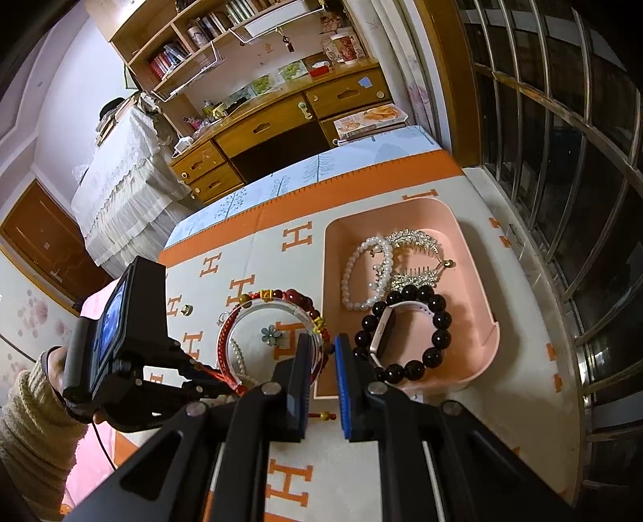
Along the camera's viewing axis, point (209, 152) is 1048 mm out.
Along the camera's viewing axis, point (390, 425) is 59 mm out.
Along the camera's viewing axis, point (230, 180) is 1201 mm out.
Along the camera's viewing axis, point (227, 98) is 1220 mm out.
